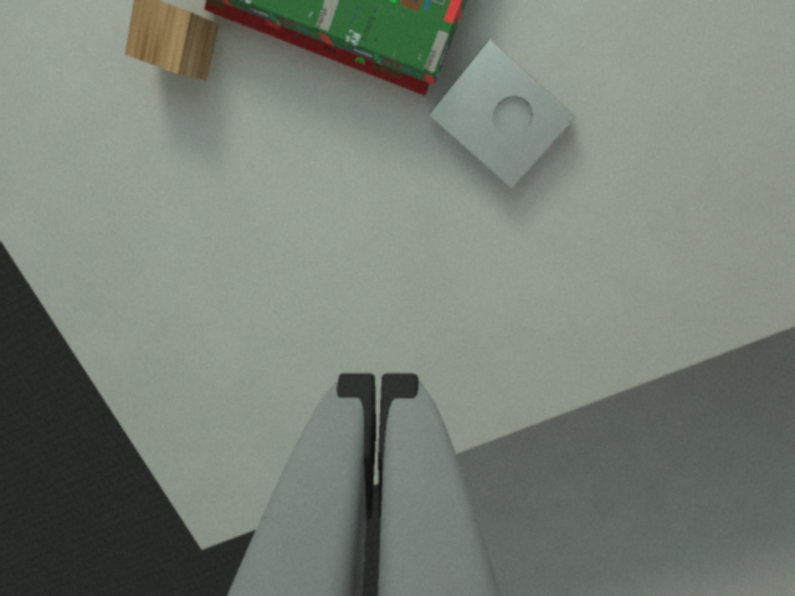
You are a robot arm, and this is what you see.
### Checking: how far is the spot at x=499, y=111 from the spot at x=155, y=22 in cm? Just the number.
20

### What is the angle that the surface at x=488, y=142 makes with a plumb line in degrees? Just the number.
90

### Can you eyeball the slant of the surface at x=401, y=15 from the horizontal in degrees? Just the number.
8

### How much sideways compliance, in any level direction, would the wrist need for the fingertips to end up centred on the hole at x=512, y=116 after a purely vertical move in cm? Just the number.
7

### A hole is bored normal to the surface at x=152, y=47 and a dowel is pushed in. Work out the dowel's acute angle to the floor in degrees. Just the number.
90

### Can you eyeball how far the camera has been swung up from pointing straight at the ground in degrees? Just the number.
18

